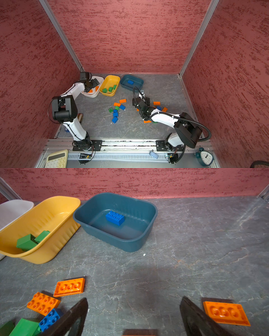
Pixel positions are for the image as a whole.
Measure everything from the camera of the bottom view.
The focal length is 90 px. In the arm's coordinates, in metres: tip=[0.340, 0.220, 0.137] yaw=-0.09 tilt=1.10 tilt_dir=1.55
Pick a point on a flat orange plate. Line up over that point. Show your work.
Flat orange plate: pixel (226, 313)
Where the gripper would land: (139, 313)
Error right in the image ≈ 0.163 m
Error up in the image ≈ -0.001 m
Image right, in the arm's axes = (cos(yaw), sin(yaw)) = (cos(-0.09), sin(-0.09)) = (0.996, -0.090)
Image up, in the arm's axes = (-sin(yaw), cos(yaw)) = (0.090, 0.996)
Move = error right × image right + error up × image up = 0.163 × (0.996, -0.090) + (-0.001) × (0.090, 0.996) = (0.162, -0.016) m
Goal = tip + move = (0.340, 0.220) + (0.162, -0.016) = (0.502, 0.204) m
Distance to move = √(0.162² + (-0.016)²) = 0.163 m
Lined up before moving (within 0.02 m)? 0.163 ≥ 0.02, so no
